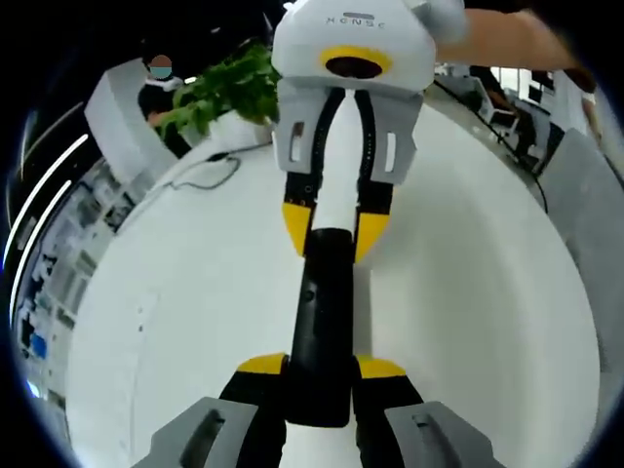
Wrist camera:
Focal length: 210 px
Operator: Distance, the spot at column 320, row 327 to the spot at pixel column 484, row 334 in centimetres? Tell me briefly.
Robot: 13.8cm
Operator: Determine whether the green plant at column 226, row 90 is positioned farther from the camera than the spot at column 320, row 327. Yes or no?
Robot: Yes
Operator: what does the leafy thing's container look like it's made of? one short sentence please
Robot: it looks like smooth white ceramic or plastic.
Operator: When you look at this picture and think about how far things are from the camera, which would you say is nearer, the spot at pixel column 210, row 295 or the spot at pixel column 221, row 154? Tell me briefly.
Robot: The spot at pixel column 210, row 295.
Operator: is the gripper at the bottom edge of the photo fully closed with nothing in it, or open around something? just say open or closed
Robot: open
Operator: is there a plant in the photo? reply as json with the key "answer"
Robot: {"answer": "yes"}
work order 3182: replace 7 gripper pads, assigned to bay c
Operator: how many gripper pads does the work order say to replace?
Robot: 7 gripper pads
